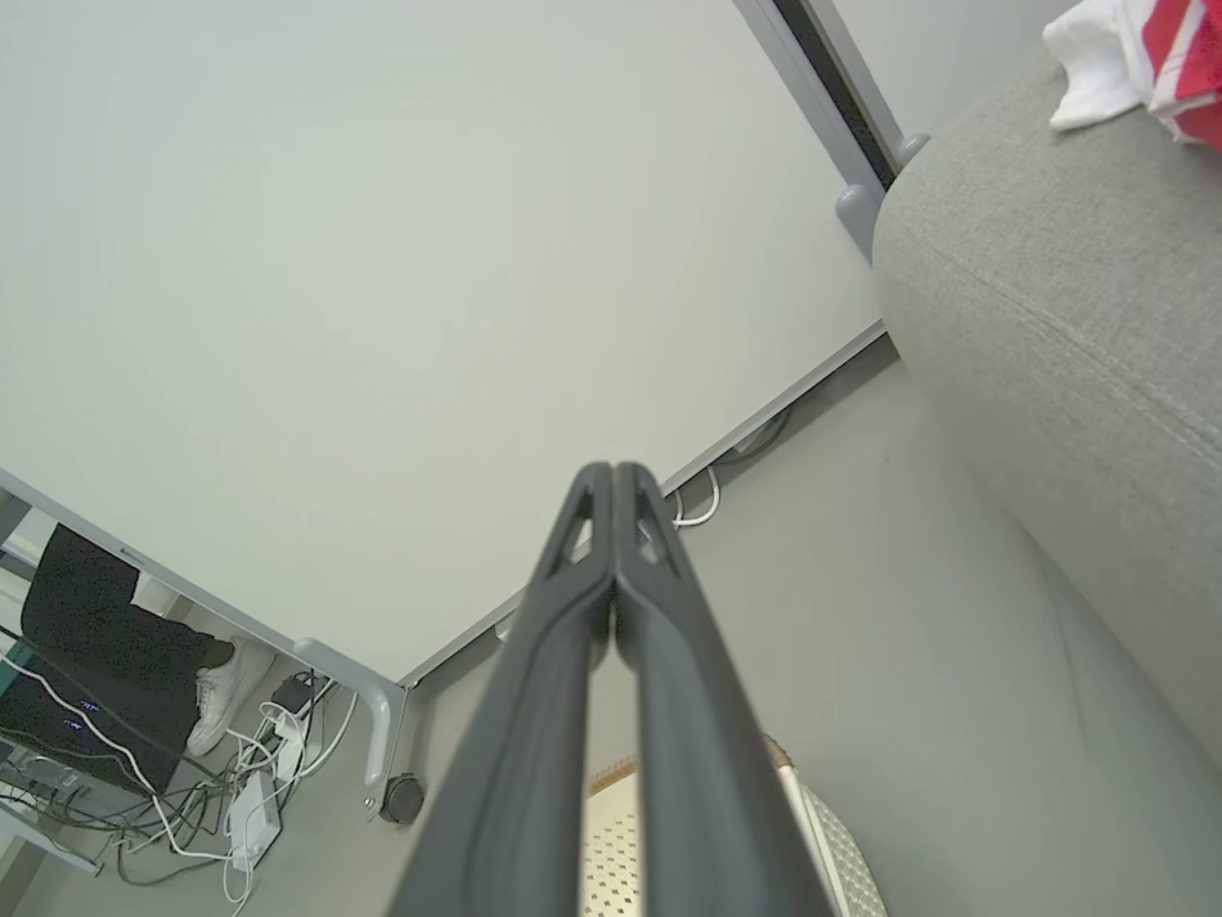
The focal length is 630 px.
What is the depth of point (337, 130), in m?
0.599
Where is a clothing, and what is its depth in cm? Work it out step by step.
Location: (89, 629)
Opposite edges: (33, 578), (194, 675)
Apparent span = √((194 - 33)² + (675 - 578)²) = 188 px
True span ≈ 45.6 cm
Distance from the camera = focal length · true span / apparent span = 630 · 45.6 / 188 = 152.8 cm
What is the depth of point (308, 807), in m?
1.125
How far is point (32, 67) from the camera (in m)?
0.539
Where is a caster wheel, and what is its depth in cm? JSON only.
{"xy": [403, 792], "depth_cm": 88.7}
